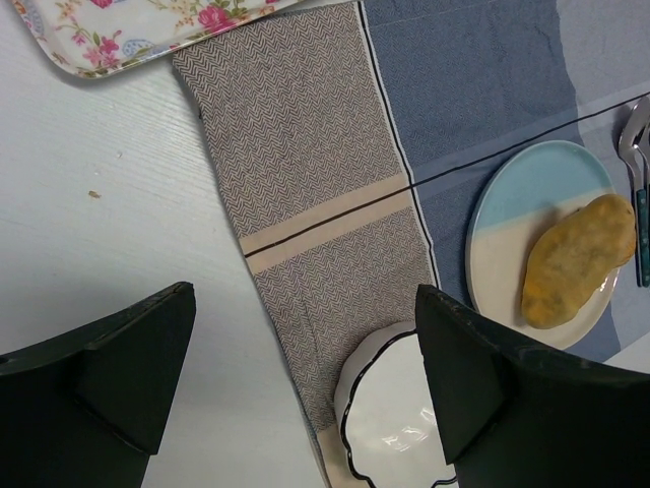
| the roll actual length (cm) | 13 |
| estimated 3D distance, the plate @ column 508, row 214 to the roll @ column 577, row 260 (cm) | 7 |
